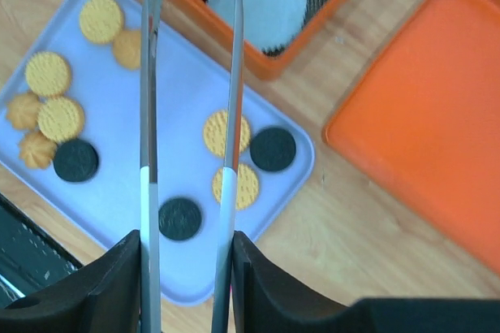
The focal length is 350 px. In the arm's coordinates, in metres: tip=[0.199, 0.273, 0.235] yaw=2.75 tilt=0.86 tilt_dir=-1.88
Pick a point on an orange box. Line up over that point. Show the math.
Orange box: pixel (266, 67)
Going straight down, the gripper lands at: (215, 209)
Error right in the image ≈ 0.047 m
Error up in the image ≈ 0.130 m
Image right, in the arm's axes = (cos(yaw), sin(yaw)) = (cos(2.75), sin(2.75)) = (-0.924, 0.382)
Image up, in the arm's axes = (-sin(yaw), cos(yaw)) = (-0.382, -0.924)
Move = error right × image right + error up × image up = 0.047 × (-0.924, 0.382) + 0.130 × (-0.382, -0.924) = (-0.093, -0.102) m
Goal = tip + move = (0.199, 0.273) + (-0.093, -0.102) = (0.106, 0.171) m
Distance to move = √((-0.093)² + (-0.102)²) = 0.138 m
Lined up before the move (within 0.02 m)? 0.138 ≥ 0.02, so no
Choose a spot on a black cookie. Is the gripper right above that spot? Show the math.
Black cookie: pixel (75, 162)
Going straight down, the gripper lands at: (215, 209)
Error right in the image ≈ -0.147 m
Error up in the image ≈ 0.050 m
Image right, in the arm's axes = (cos(yaw), sin(yaw)) = (cos(2.75), sin(2.75)) = (-0.924, 0.382)
Image up, in the arm's axes = (-sin(yaw), cos(yaw)) = (-0.382, -0.924)
Move = error right × image right + error up × image up = -0.147 × (-0.924, 0.382) + 0.050 × (-0.382, -0.924) = (0.117, -0.102) m
Goal = tip + move = (0.199, 0.273) + (0.117, -0.102) = (0.316, 0.171) m
Distance to move = √(0.117² + (-0.102)²) = 0.155 m
Lined up (within 0.02 m)? 0.155 ≥ 0.02, so no
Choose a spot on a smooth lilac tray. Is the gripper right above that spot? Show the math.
Smooth lilac tray: pixel (98, 202)
Going straight down, the gripper lands at: (215, 209)
Error right in the image ≈ -0.126 m
Error up in the image ≈ 0.007 m
Image right, in the arm's axes = (cos(yaw), sin(yaw)) = (cos(2.75), sin(2.75)) = (-0.924, 0.382)
Image up, in the arm's axes = (-sin(yaw), cos(yaw)) = (-0.382, -0.924)
Move = error right × image right + error up × image up = -0.126 × (-0.924, 0.382) + 0.007 × (-0.382, -0.924) = (0.114, -0.055) m
Goal = tip + move = (0.199, 0.273) + (0.114, -0.055) = (0.313, 0.218) m
Distance to move = √(0.114² + (-0.055)²) = 0.127 m
Lined up (within 0.02 m)? 0.127 ≥ 0.02, so no
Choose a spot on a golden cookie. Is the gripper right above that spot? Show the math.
Golden cookie: pixel (49, 71)
Going straight down, the gripper lands at: (215, 209)
Error right in the image ≈ -0.174 m
Error up in the image ≈ 0.144 m
Image right, in the arm's axes = (cos(yaw), sin(yaw)) = (cos(2.75), sin(2.75)) = (-0.924, 0.382)
Image up, in the arm's axes = (-sin(yaw), cos(yaw)) = (-0.382, -0.924)
Move = error right × image right + error up × image up = -0.174 × (-0.924, 0.382) + 0.144 × (-0.382, -0.924) = (0.106, -0.200) m
Goal = tip + move = (0.199, 0.273) + (0.106, -0.200) = (0.305, 0.073) m
Distance to move = √(0.106² + (-0.200)²) = 0.226 m
Lined up (within 0.02 m)? 0.226 ≥ 0.02, so no
